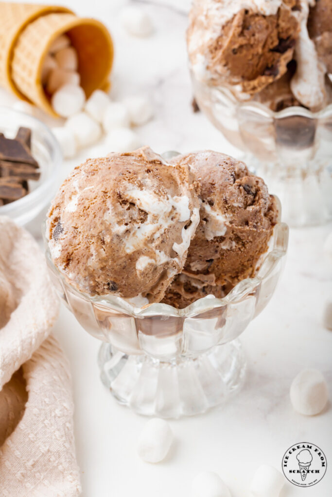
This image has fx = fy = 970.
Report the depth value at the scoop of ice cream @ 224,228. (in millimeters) About 362 mm from the camera.
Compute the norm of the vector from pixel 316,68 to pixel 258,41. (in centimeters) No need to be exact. I'd say 3 cm.
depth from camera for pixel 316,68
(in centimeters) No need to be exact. About 43 cm from the camera.
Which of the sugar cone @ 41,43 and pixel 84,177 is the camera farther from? The sugar cone @ 41,43 is more distant.
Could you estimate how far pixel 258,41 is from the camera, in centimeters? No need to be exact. 42 cm from the camera.
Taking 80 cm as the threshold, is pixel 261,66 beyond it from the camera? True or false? false
